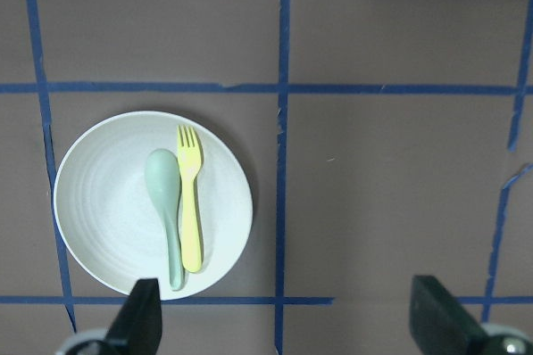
**Estimate the straight-line distance from the gripper tips to the fork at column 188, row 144. (in inches)**
11.2 inches

**How far forward until the jaws are level with the pale green spoon, in inches?**
10.5 inches

**remaining end effector advance to the plate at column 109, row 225, in inches?**
10.9 inches

**What lateral offset separates the pale green spoon from the gripper's fingertips, in inches?**
left by 4.4 inches

**State the lateral offset of the plate with respect to the gripper tips. (in inches)**
left by 6.8 inches

